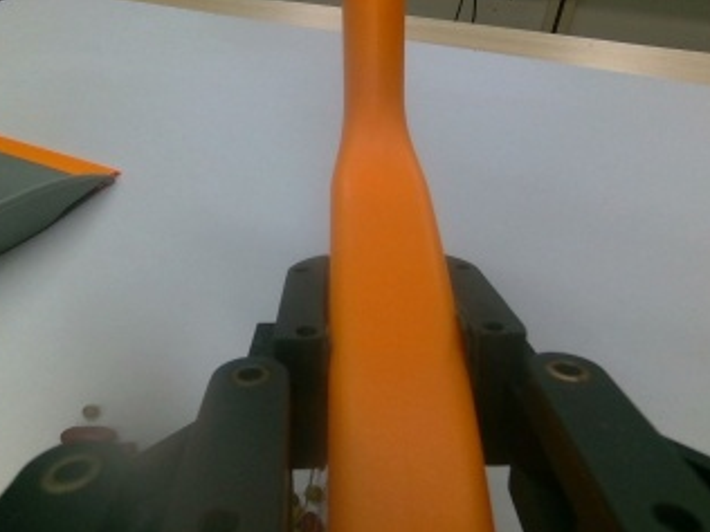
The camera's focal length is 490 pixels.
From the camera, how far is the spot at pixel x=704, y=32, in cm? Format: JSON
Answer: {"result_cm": 116.5}
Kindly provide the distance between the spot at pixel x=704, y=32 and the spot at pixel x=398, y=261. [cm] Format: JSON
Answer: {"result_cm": 144.9}
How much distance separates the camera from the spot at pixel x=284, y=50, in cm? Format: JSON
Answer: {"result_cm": 32.6}
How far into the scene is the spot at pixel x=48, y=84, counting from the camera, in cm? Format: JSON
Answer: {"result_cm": 29.8}
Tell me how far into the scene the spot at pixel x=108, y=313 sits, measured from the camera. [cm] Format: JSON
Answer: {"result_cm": 17.5}
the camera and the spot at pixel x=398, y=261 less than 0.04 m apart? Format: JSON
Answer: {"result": false}
